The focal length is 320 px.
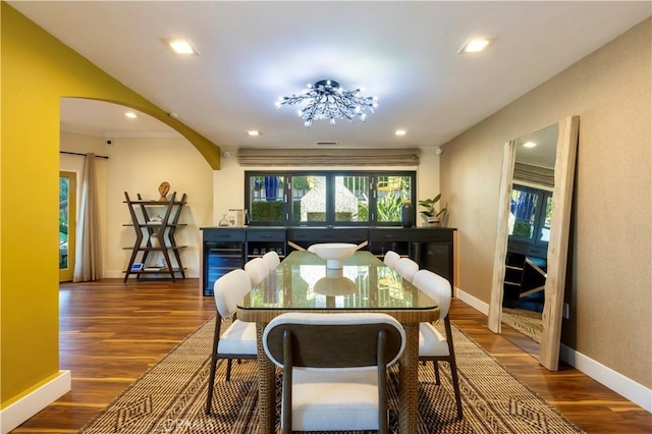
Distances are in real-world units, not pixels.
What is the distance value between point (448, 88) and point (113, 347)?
12.1ft

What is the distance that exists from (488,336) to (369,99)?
247 cm

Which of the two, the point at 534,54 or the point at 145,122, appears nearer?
the point at 534,54

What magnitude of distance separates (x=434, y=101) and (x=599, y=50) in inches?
50.6

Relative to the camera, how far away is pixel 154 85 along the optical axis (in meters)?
2.78

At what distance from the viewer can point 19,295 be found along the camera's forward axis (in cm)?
177

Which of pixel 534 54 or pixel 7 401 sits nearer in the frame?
pixel 7 401

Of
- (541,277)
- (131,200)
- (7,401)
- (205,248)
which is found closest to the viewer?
(7,401)

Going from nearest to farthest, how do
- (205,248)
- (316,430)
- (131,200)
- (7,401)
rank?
(316,430) < (7,401) < (205,248) < (131,200)

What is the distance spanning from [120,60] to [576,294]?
3.76 metres

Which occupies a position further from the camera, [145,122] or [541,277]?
[145,122]

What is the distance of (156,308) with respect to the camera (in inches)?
155

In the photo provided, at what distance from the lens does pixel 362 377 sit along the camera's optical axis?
129cm

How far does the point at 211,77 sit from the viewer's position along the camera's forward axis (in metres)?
2.64

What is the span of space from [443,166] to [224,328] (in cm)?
397

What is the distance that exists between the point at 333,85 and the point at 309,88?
0.21m

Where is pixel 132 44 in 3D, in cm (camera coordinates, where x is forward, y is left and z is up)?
(212, 127, 113)

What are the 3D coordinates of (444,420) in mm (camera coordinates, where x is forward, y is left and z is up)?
(1765, -650, -1113)

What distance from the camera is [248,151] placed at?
5.24 metres

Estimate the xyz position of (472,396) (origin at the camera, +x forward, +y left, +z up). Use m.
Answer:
(2.00, -0.91, -1.12)

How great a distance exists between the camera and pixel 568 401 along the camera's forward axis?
195 cm

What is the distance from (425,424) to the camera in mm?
1735

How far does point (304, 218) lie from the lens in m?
5.36
